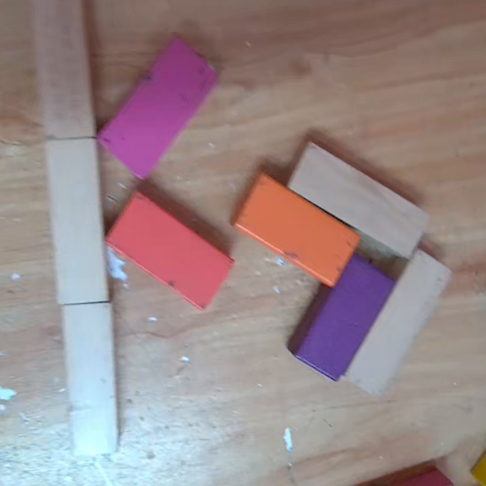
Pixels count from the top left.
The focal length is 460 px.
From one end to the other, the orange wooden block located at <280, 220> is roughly 2.4 inches.
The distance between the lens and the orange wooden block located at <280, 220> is 9.2 inches.
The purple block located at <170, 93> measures 1.1 inches across.
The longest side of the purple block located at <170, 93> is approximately 2.4 inches.
